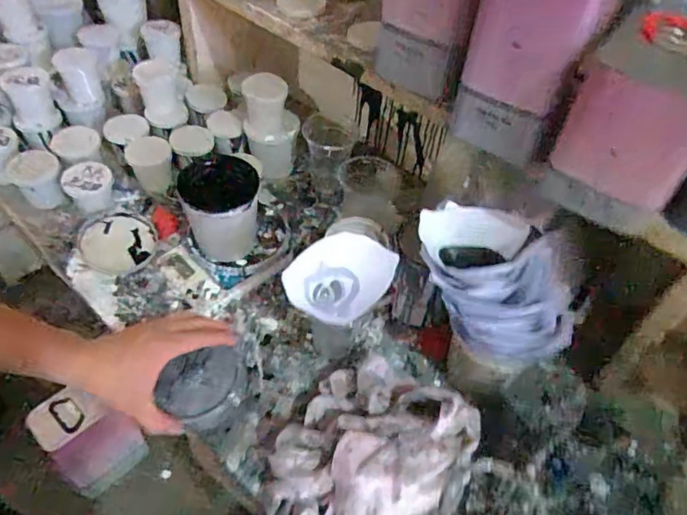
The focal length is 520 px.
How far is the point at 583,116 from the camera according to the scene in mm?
468

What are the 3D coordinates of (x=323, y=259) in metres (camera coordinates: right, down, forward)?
(-0.025, 0.002, 0.649)

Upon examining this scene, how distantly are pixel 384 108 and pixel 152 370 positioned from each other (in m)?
0.580

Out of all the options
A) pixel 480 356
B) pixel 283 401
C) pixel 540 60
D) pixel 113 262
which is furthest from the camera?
pixel 540 60

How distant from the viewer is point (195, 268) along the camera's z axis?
75.4 cm

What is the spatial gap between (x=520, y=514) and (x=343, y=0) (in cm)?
70.4

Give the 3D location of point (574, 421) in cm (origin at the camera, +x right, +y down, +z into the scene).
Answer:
(29.0, 20.6, 65.7)

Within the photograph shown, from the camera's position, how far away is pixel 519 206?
58.7cm

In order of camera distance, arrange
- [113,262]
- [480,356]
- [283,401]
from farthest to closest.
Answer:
1. [113,262]
2. [283,401]
3. [480,356]

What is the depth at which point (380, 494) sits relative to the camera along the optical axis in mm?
492

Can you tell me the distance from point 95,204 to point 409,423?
552 mm

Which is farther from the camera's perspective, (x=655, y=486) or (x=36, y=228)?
(x=36, y=228)

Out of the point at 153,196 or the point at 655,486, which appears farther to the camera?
the point at 153,196

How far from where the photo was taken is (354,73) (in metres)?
0.676

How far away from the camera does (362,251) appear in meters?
0.644

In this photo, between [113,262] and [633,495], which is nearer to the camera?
[633,495]

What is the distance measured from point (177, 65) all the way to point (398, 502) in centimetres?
79.0

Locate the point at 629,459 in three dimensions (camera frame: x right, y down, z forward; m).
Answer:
(0.350, 0.247, 0.640)

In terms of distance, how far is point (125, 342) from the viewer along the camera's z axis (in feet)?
1.689

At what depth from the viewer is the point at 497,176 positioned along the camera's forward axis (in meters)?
0.589

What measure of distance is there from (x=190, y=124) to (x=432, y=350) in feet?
1.746

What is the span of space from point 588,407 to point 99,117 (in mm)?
858

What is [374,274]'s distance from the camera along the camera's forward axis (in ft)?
2.154
